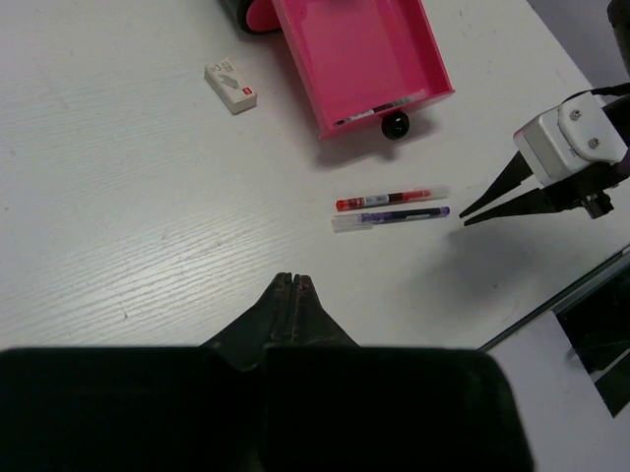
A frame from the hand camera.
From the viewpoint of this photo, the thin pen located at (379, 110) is 38.6 centimetres away.
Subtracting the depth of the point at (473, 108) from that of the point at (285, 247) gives -14.2 centimetres.
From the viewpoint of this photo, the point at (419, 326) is 38.0 centimetres away.
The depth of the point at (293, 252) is 37.0 centimetres.
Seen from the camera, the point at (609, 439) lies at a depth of 39.5 centimetres.
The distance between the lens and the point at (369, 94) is 42.0 centimetres.
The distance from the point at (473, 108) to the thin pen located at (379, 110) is 20.0 centimetres.
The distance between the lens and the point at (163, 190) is 35.5 centimetres.
